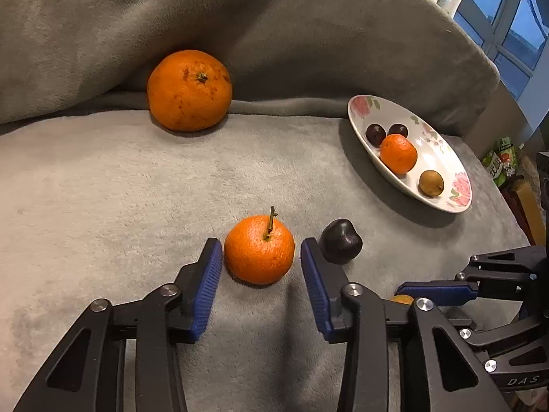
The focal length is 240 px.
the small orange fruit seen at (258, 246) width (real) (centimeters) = 3.7
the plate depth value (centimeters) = 25.7
